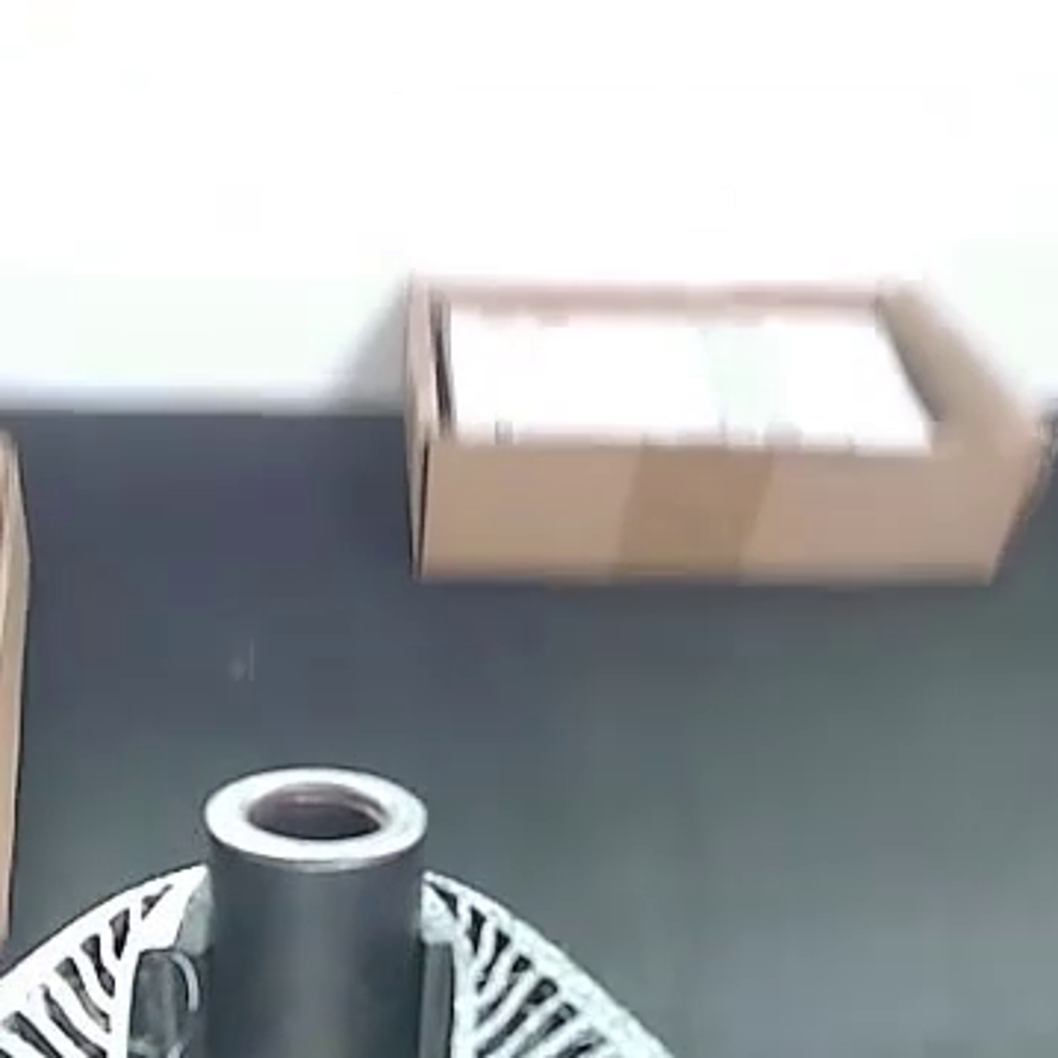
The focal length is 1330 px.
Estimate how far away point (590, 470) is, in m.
0.401
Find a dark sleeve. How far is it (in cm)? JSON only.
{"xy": [305, 991], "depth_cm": 11.7}
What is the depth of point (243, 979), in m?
0.119
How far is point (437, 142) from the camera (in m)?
0.448
